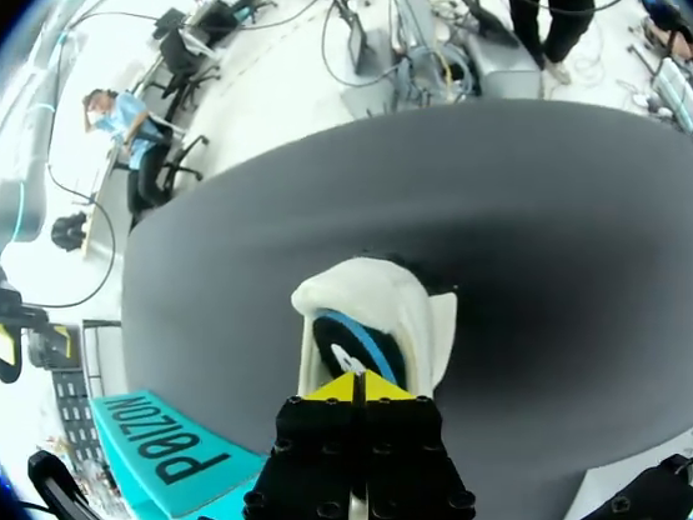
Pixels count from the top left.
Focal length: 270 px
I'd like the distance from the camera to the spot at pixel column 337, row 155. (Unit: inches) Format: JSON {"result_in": 10.6}
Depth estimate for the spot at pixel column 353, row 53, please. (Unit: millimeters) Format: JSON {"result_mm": 821}
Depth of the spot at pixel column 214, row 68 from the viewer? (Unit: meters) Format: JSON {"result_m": 2.219}
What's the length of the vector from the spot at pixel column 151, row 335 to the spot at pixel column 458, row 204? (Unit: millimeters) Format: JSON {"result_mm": 565}
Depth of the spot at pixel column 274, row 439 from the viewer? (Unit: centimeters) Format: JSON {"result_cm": 24.5}
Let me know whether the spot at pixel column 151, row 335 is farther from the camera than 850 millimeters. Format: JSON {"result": false}
